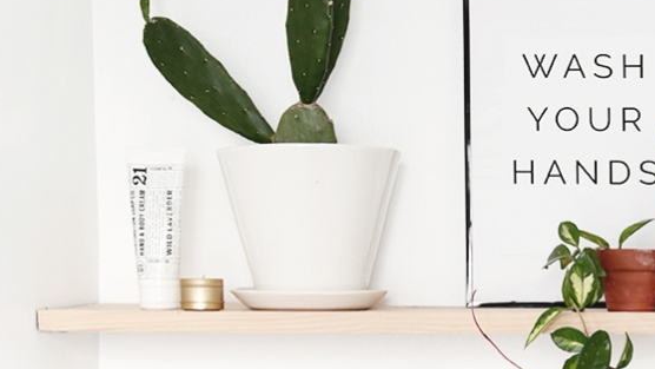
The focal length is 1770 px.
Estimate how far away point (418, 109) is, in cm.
201.0
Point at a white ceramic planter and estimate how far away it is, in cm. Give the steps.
Location: (310, 213)
Opposite edges: (220, 164), (377, 249)
Size in the image = sqrt((377 - 220)^2 + (249 - 164)^2) = 179 px
Physical size ≈ 18.8 cm
Distance = focal length * physical size / size in the image = 1770 * 18.8 / 179 = 185.9 cm
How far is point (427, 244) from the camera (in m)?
2.01
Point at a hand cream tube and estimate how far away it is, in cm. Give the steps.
Location: (157, 224)
Opposite edges: (153, 150), (160, 310)
Size in the image = sqrt((160 - 153)^2 + (310 - 150)^2) = 160 px
Physical size ≈ 17.2 cm
Distance = focal length * physical size / size in the image = 1770 * 17.2 / 160 = 190.3 cm
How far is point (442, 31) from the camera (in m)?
2.01
